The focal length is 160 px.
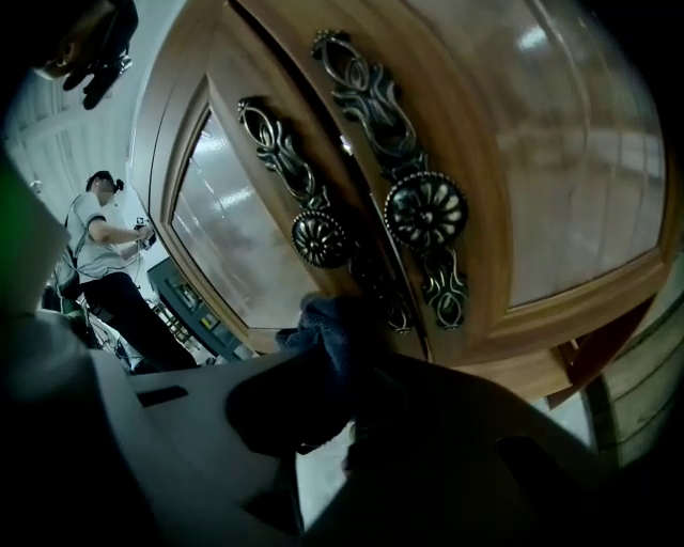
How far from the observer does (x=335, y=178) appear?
71 mm

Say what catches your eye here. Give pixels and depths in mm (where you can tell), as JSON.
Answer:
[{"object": "handles", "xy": [424, 211]}, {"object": "cloth", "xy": [321, 326], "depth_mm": 95}]

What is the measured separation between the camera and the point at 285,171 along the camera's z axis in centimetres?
7.3

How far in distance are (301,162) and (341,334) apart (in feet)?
0.301

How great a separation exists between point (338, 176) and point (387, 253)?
45 millimetres

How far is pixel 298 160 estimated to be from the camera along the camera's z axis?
0.224 ft

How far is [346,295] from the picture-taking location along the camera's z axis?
0.100 metres

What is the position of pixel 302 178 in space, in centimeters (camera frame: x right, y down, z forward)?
(-1.8, -4.4, 7.3)

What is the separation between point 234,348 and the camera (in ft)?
2.463

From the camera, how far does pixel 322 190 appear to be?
7.3cm

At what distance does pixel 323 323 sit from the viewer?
3.74 inches

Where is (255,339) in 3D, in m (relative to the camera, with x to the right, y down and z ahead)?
(-0.122, 0.103, 0.210)

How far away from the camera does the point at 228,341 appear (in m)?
0.765
